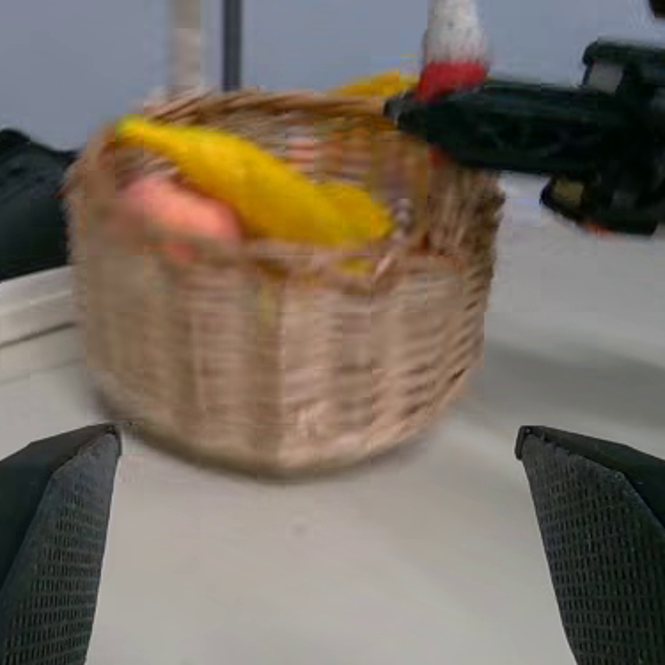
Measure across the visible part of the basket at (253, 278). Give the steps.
Physical size ≈ 17.3 cm
Endpoints: (75, 254), (484, 310)
Size in pixels = √((484 - 75)² + (310 - 254)²) = 413 px
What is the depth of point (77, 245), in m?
0.29
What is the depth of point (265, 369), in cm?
25.7
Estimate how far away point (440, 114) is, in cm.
23.4
